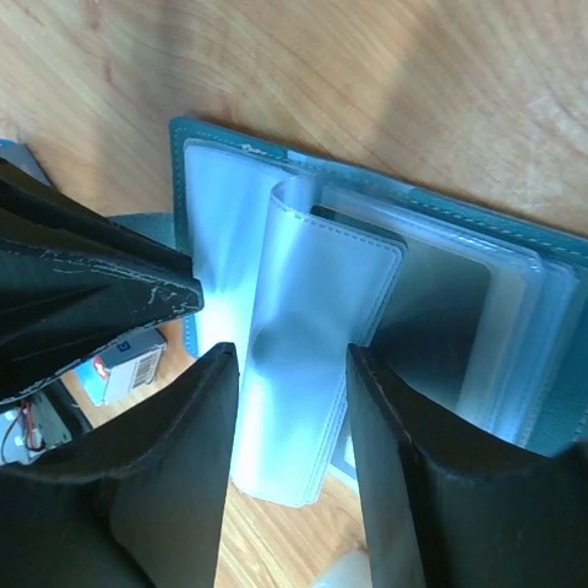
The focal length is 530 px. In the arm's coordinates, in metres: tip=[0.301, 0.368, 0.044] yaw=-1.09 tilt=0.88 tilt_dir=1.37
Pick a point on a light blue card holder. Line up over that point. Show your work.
Light blue card holder: at (499, 306)
Going straight down, the gripper lands at: (288, 348)
Offset right in the picture ≈ 0.051 m
Offset up in the picture ≈ 0.023 m
Picture right, in the arm's axes = (cos(yaw), sin(yaw)) = (cos(-1.09), sin(-1.09)) = (0.462, -0.887)
Picture up, in the arm's axes = (-sin(yaw), cos(yaw)) = (0.887, 0.462)
Move = offset right × picture right + offset up × picture up = 0.051 × (0.462, -0.887) + 0.023 × (0.887, 0.462) = (0.044, -0.035) m
New position = tip + move = (0.301, 0.368) + (0.044, -0.035) = (0.345, 0.333) m
Distance to move = √(0.044² + (-0.035)²) = 0.056 m
Lined up already (within 0.02 m)? 0.056 ≥ 0.02, so no
